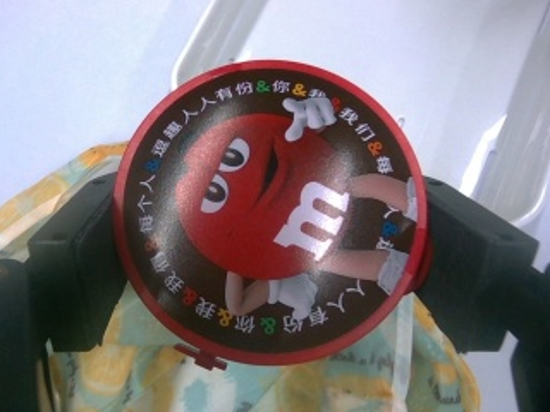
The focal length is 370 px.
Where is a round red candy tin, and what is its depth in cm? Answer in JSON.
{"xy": [270, 208], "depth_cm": 8.8}
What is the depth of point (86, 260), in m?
0.074
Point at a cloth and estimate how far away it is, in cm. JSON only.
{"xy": [399, 371], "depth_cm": 16.6}
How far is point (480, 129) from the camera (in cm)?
22.8
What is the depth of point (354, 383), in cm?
16.3
